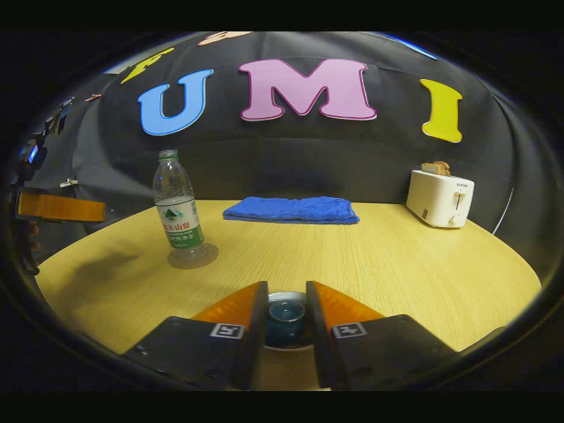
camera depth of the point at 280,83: 43.3 cm
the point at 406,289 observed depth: 21.0 cm
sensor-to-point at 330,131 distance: 50.2 cm
